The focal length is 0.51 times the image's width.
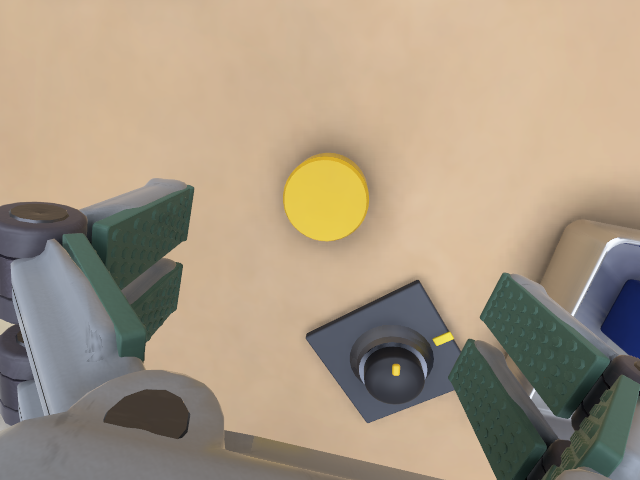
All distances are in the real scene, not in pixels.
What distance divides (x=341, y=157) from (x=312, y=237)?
0.194ft

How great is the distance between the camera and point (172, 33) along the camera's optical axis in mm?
232

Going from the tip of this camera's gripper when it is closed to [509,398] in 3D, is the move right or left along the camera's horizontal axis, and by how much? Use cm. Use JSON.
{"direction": "right", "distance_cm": 5.4}

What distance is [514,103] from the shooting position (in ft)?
0.74

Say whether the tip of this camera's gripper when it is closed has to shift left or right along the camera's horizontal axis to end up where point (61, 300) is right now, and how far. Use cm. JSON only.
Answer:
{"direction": "left", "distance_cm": 4.6}

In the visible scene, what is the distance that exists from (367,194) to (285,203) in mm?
56

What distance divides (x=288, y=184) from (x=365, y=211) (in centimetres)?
5.5

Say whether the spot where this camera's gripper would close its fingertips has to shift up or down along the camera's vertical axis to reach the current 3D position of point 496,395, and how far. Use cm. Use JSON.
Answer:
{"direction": "down", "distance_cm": 3.1}

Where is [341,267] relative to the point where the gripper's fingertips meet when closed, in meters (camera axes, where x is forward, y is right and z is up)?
(0.151, 0.013, -0.004)

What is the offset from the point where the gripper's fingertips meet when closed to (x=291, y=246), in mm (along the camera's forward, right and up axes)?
(149, -28, 14)

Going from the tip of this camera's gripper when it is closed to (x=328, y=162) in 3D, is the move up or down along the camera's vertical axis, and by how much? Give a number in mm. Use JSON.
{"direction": "up", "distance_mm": 70}

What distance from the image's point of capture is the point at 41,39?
0.24 m

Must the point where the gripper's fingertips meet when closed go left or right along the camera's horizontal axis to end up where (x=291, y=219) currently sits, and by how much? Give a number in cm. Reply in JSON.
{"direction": "left", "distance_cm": 2.5}

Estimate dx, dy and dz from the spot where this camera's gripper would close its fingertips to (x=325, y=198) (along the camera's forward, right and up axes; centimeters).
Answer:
(10.2, -0.1, 4.7)

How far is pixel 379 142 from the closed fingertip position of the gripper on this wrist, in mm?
150

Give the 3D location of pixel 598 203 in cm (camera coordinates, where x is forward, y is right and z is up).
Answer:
(24.2, 19.9, 2.6)

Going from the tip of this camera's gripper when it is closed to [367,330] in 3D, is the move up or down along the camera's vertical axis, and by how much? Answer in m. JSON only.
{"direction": "down", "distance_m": 0.058}

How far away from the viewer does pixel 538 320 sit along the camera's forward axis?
0.10 m

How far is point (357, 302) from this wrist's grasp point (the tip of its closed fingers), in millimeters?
166

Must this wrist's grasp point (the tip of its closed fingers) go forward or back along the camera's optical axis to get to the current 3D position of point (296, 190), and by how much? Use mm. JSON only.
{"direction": "forward", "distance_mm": 102}
